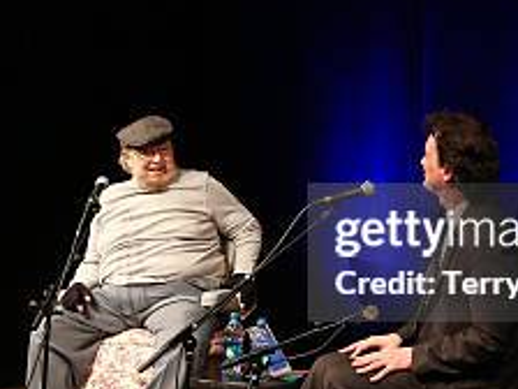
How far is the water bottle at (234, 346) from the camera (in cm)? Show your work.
Edges: (233, 311), (232, 380)
Actual size across the view ≈ 20.6 cm
Apparent size = √((233 − 232)² + (380 − 311)²) = 69 px
Focal length ≈ 1660 px
Depth = focal length × actual size ÷ apparent size = 1660 × 20.6 ÷ 69 = 495.6 cm
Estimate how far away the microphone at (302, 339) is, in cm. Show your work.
Edges: (223, 332), (382, 324)
Actual size across the view ≈ 40.1 cm
Apparent size = √((382 − 223)² + (332 − 324)²) = 159 px
Depth = focal length × actual size ÷ apparent size = 1660 × 40.1 ÷ 159 = 418.7 cm
